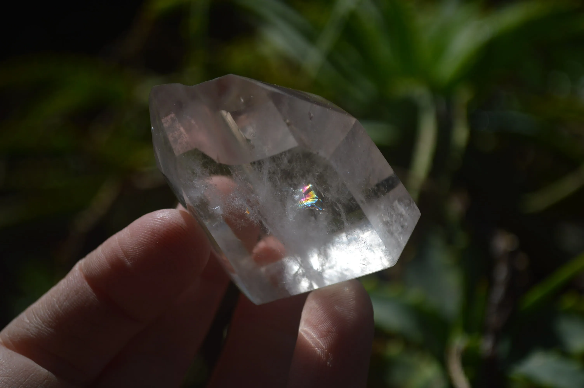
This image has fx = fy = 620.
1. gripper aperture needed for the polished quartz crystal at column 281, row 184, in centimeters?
Roughly 4.0cm.
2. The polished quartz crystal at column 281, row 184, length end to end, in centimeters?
Roughly 6.0cm.
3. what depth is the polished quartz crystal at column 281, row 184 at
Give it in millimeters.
Roughly 126mm.
